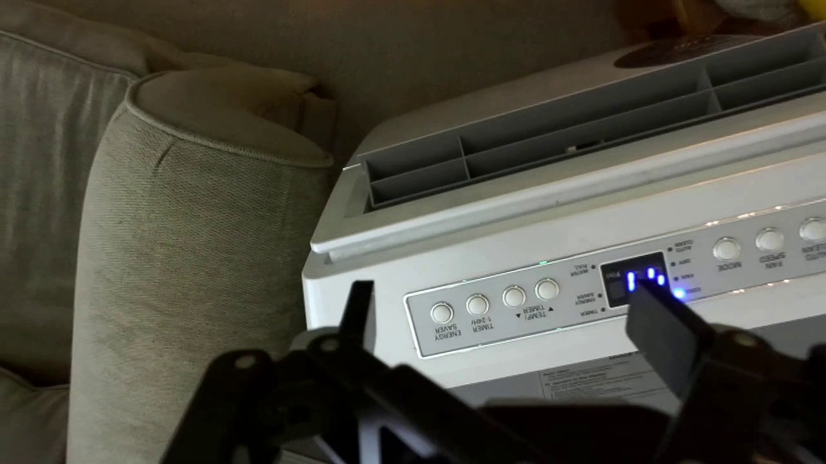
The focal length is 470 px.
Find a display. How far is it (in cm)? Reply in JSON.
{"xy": [623, 272], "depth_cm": 31.6}
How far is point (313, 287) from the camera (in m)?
0.35
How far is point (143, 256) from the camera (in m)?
0.48
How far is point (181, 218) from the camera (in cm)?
46.4
